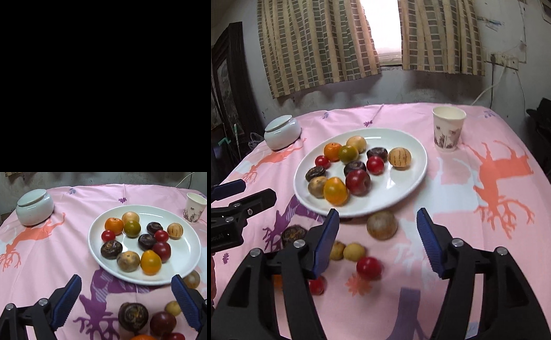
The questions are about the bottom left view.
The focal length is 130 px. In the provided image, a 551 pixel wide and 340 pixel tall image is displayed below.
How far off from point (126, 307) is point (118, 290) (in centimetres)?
4.3

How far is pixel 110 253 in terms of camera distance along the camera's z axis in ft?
0.811

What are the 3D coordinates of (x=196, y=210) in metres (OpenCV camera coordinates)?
(0.256, -0.124, 0.281)

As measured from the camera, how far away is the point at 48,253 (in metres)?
0.288

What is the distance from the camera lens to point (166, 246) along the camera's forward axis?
224mm

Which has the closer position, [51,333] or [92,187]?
[51,333]

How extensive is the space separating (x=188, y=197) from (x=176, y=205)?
11.4 cm

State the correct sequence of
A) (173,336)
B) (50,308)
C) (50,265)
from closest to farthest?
(50,308) < (173,336) < (50,265)

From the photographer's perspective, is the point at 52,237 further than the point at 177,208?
No

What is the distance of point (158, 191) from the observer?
1.500 feet

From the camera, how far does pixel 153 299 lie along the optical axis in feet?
0.669

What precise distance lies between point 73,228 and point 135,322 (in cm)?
27.1

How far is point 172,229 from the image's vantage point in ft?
0.877

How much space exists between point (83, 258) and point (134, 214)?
16.9cm

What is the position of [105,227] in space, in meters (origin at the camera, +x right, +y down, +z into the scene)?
(0.003, -0.066, 0.302)

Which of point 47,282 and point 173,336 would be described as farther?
point 47,282

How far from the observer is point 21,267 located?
26.3 cm

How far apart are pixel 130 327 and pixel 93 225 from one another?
227 millimetres

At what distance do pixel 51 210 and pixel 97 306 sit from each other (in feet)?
1.101

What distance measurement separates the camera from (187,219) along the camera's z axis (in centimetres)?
32.3

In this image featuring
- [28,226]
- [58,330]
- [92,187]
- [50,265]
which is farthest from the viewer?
[92,187]

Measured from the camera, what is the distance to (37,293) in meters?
0.223

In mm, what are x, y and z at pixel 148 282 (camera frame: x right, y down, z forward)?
(68, 43, 189)
